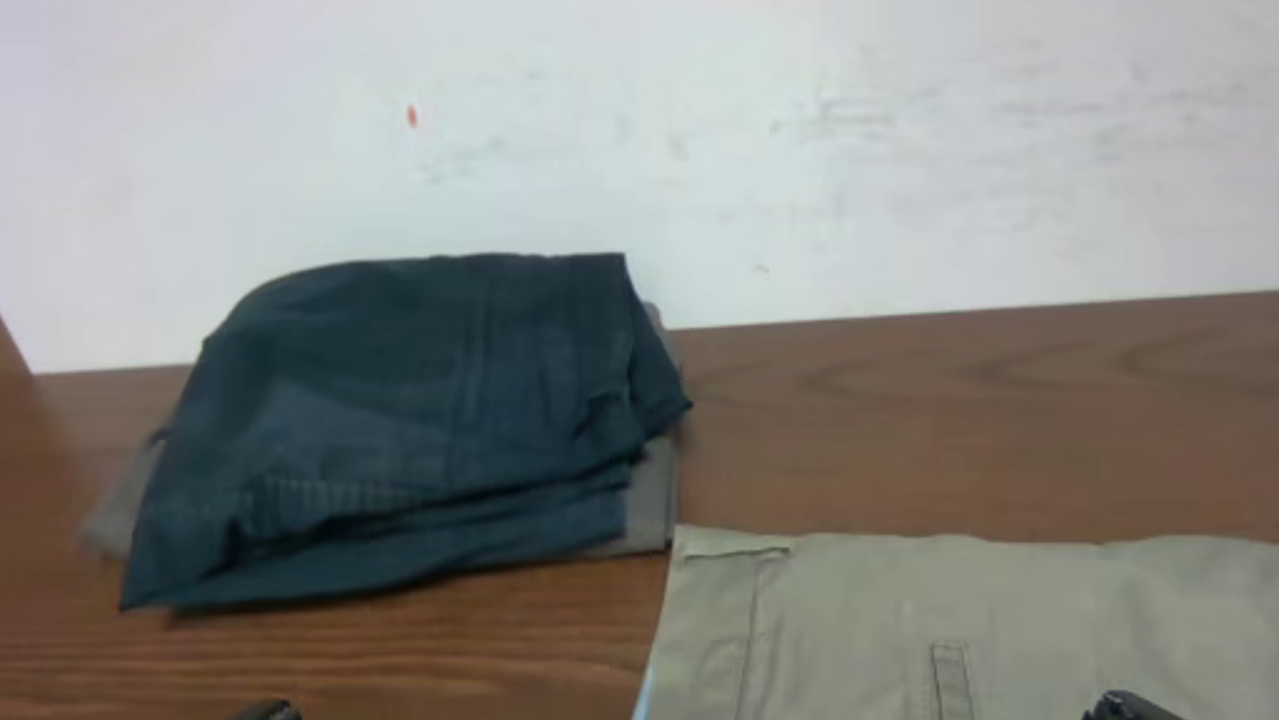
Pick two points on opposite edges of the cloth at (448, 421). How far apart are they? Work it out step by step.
True span: about 25.9 cm
Edge pixels: (169, 442), (687, 404)
Span in the image = sqrt((687 - 169)^2 + (442 - 404)^2) = 519 px
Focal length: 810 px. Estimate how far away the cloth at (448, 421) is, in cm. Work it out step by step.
Distance from the camera = focal length * true span / span in the image = 810 * 25.9 / 519 = 40.4 cm
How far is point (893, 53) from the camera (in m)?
0.504
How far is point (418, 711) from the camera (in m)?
0.319
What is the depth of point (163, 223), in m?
0.563
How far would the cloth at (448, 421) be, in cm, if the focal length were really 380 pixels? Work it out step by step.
Distance from the camera = focal length * true span / span in the image = 380 * 25.9 / 519 = 19.0 cm
